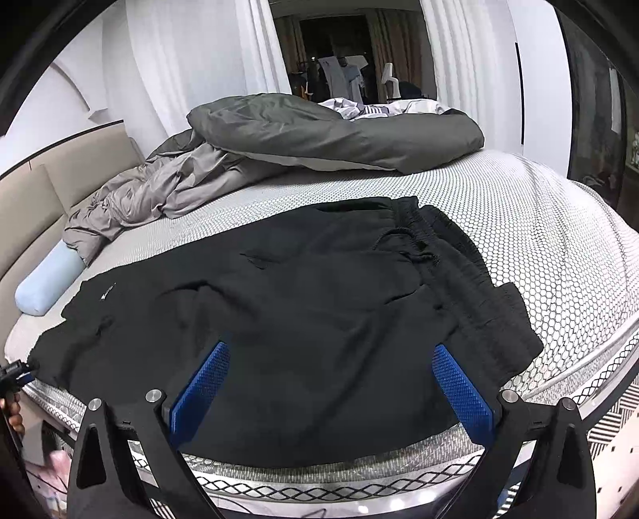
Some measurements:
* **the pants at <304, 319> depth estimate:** 19.4 cm.
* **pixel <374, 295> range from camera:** 20.1 cm.
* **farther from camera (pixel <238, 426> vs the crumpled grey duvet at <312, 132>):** The crumpled grey duvet at <312, 132>.
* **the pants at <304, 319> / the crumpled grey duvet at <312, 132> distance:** 52.7 cm.
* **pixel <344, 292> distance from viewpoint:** 21.0 cm.
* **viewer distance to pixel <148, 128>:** 159.0 cm.
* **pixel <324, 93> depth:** 333.4 cm.
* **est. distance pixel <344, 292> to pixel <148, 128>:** 261.6 cm.
